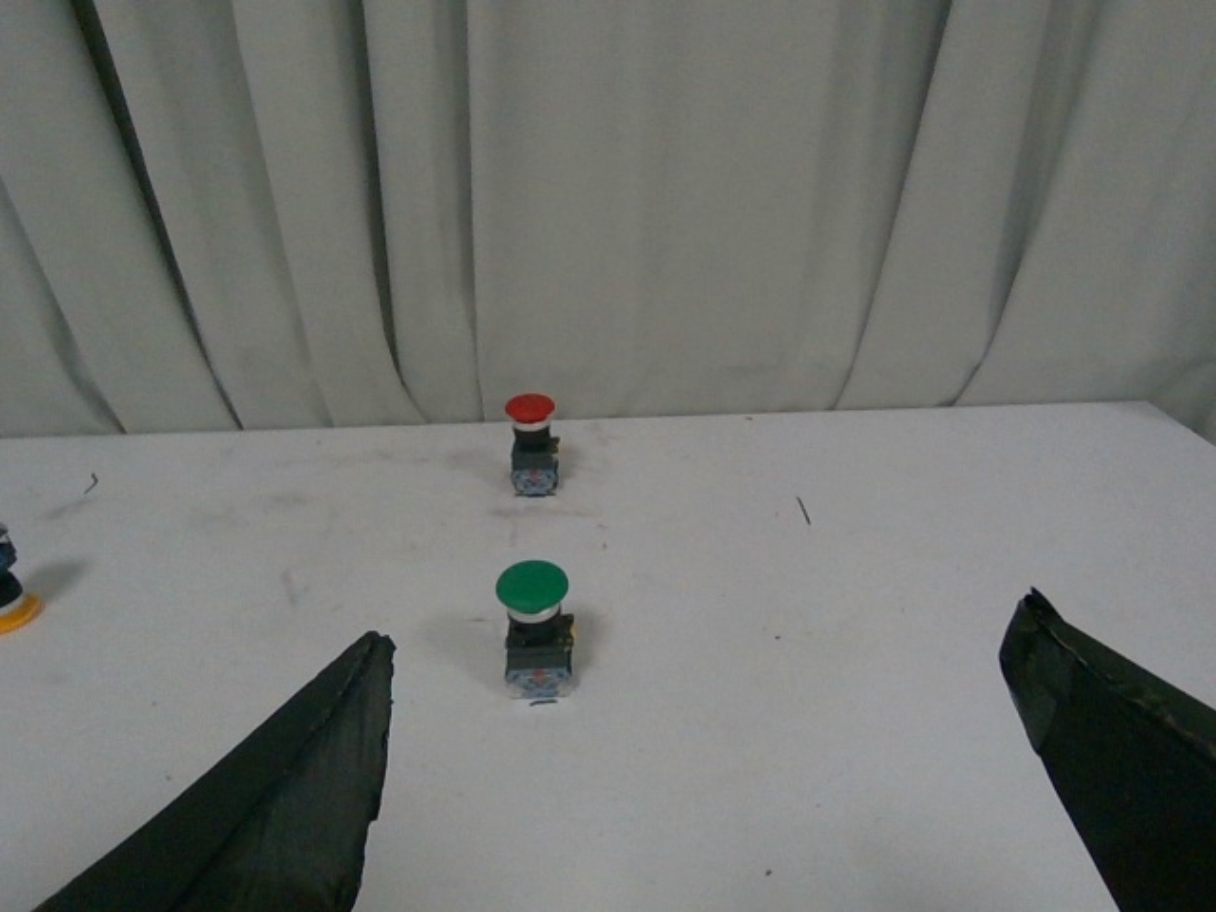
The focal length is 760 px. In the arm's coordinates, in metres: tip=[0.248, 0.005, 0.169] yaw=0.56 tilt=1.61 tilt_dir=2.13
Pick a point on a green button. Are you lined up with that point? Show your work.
Green button: at (529, 588)
Going straight down, the gripper lands: below the image
Error right in the image ≈ -0.054 m
Error up in the image ≈ 0.246 m
Image right, in the arm's axes = (cos(yaw), sin(yaw)) = (cos(0.56), sin(0.56)) = (0.847, 0.531)
Image up, in the arm's axes = (-sin(yaw), cos(yaw)) = (-0.531, 0.847)
Move = error right × image right + error up × image up = -0.054 × (0.847, 0.531) + 0.246 × (-0.531, 0.847) = (-0.176, 0.180) m
Target = tip + move = (0.248, 0.005) + (-0.176, 0.180) = (0.072, 0.185) m
Distance to move = √((-0.176)² + 0.180²) = 0.252 m
Lined up (within 0.02 m)? 0.252 ≥ 0.02, so no
